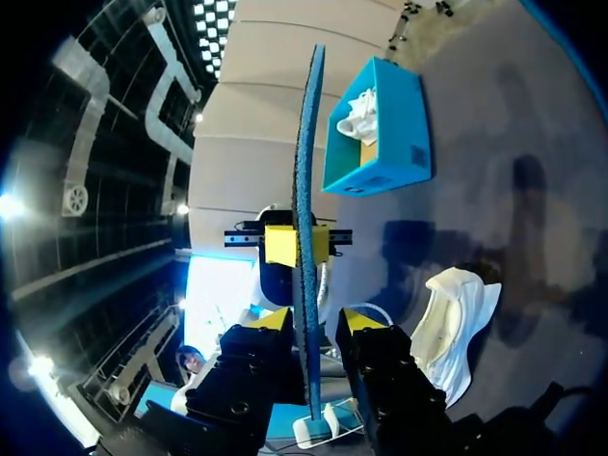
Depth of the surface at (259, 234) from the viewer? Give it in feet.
0.7
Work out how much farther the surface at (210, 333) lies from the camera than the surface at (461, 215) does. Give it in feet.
4.2
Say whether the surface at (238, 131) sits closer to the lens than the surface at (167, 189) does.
yes
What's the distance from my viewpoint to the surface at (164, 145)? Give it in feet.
12.4
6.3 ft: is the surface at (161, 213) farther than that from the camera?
yes
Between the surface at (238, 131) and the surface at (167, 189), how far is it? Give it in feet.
13.0
